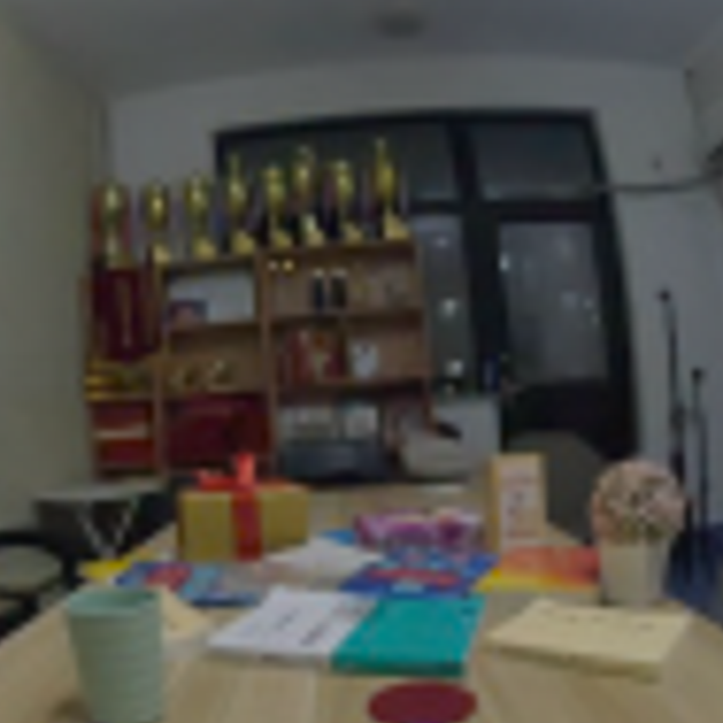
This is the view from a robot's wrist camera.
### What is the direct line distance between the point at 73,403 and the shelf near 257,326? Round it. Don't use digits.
One hundred seven centimetres.

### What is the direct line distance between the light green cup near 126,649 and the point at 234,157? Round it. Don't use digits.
Three hundred seventy-four centimetres.

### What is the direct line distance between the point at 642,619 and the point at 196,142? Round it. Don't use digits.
Three hundred eighty-two centimetres.

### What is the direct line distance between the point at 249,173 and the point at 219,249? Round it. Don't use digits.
Fifty-seven centimetres.

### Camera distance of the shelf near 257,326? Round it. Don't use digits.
Three hundred sixty centimetres.

